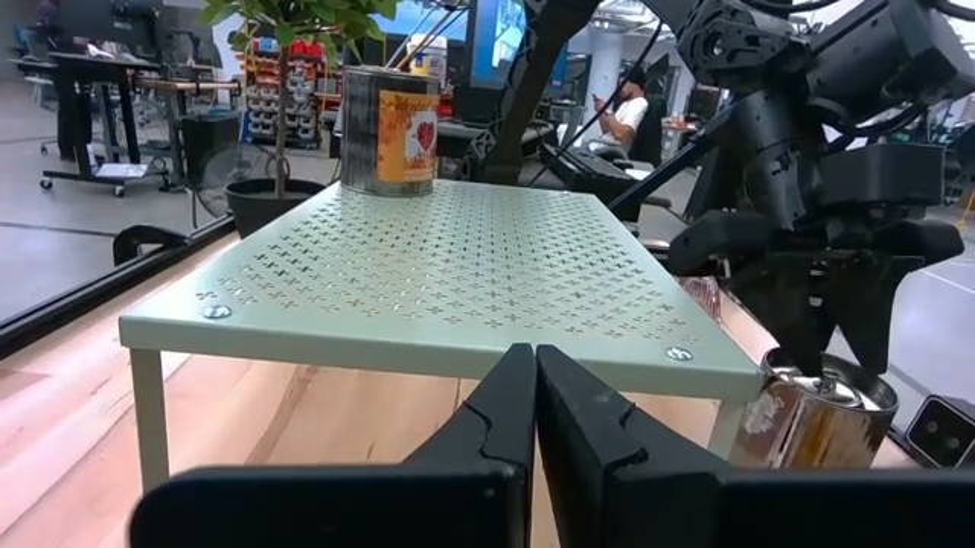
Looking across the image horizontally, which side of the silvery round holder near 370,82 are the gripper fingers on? right
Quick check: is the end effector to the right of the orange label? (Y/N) Y
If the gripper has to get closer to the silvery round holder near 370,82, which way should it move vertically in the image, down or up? up
